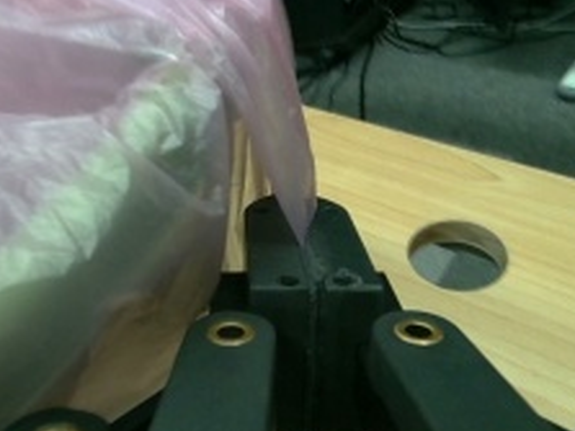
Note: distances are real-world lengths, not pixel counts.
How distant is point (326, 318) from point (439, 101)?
1533 mm

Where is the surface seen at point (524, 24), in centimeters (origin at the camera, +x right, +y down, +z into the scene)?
(71.0, -57.6, 172.3)

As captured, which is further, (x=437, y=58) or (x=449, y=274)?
(x=437, y=58)

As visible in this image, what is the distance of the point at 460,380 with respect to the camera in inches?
2.50

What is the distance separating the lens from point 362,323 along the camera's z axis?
0.081 metres

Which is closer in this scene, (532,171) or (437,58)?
(532,171)

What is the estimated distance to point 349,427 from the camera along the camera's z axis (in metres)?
0.084

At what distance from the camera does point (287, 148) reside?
100 mm

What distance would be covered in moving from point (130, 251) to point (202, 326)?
0.59 inches

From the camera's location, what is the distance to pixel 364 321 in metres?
0.081

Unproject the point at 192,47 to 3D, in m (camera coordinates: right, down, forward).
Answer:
(-0.016, -0.027, 0.090)

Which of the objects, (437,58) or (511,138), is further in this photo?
(437,58)

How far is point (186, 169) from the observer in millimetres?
84

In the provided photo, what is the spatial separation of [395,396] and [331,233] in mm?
37

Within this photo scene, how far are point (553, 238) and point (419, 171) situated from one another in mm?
85

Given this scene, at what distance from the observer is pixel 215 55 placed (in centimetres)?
9.1

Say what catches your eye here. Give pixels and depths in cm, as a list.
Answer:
- bag (287, 169): 10.0 cm

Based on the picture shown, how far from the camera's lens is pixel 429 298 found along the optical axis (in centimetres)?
28.3
